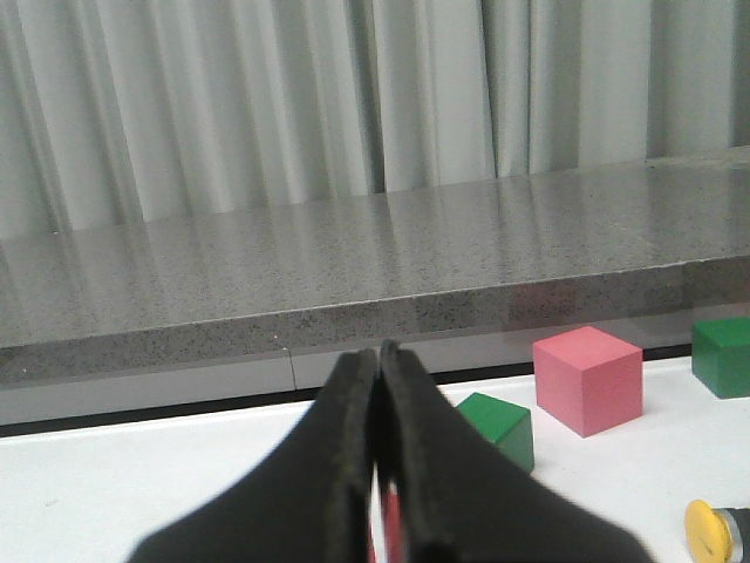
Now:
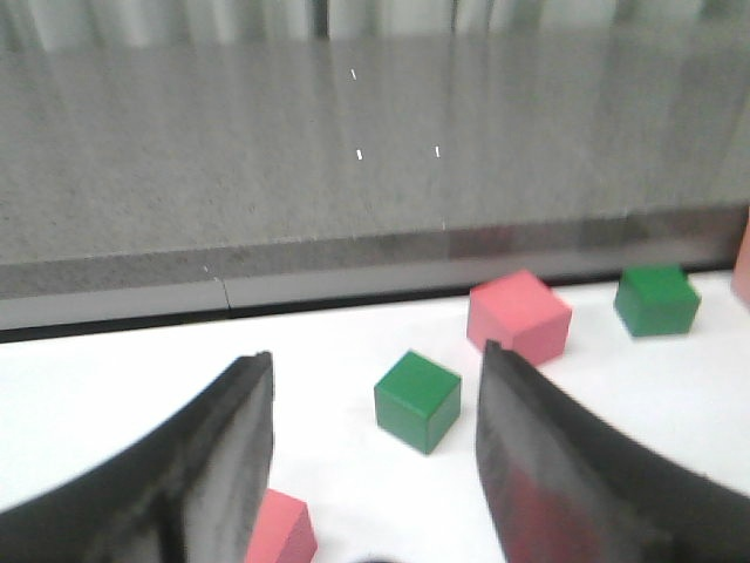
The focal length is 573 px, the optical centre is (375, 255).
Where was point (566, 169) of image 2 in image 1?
[616, 242]
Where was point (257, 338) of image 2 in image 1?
hidden
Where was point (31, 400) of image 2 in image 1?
[102, 471]
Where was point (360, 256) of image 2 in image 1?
[421, 319]
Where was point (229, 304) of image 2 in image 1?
[295, 383]
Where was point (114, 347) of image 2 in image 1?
[185, 426]
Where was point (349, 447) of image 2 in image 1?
hidden
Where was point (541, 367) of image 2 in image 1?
[621, 418]
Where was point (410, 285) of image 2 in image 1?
[474, 355]
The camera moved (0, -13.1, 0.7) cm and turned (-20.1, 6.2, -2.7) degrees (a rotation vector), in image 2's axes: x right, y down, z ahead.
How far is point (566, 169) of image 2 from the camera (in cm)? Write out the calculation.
Same point in image 1: (616, 242)
Lens distortion: small
With the camera's turn undone = (616, 242) rotated by (20.1, -6.2, 2.7) degrees = (564, 46)
Parallax in y = 46 - 169 = -123 px
Pixels from centre = 46 - 255 = -209 px
Depth = (focal length × move down - pixels from centre × move ahead) / parallax = (573 × (-13.1) - (-209) × 0.7) / (-123) = (-7506.3 - (-146.3)) / (-123) = -7360 / (-123) = 59.8 cm
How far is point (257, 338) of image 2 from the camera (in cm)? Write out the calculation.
Same point in image 1: hidden, so can't triangulate
Estimated depth ≈ 54.7 cm
